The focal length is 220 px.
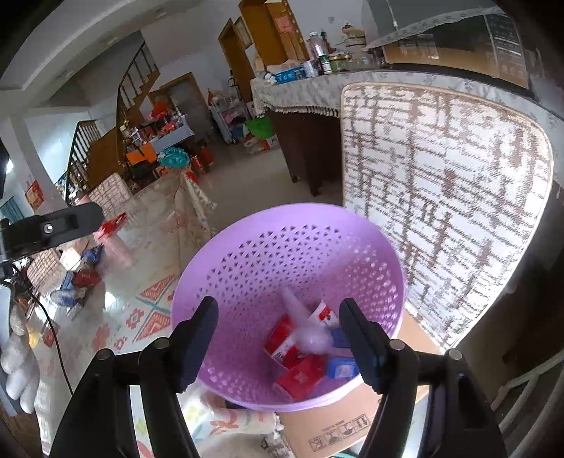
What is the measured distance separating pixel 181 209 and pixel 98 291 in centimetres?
24.8

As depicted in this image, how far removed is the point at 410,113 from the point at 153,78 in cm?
529.1

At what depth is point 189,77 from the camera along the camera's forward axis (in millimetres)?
3431

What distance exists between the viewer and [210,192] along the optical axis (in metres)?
2.399

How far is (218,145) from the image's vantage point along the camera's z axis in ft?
13.098

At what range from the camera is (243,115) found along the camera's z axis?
11.494 feet

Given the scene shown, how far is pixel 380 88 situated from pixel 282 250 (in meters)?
0.327

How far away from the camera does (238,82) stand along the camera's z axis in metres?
3.034

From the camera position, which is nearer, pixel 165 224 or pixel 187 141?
pixel 165 224

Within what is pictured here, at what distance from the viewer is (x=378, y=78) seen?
49.9cm

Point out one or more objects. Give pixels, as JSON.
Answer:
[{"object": "blue pack", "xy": [340, 366]}]

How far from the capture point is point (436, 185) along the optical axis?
26.0cm

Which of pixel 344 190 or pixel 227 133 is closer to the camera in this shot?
pixel 344 190

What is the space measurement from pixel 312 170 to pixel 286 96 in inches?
24.03

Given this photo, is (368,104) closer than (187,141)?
Yes

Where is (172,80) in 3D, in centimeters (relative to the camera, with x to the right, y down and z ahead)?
(-232.3, -357.8, 333.5)

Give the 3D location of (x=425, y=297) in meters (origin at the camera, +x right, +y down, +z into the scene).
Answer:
(0.297, 0.109, 0.352)

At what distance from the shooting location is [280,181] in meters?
2.020
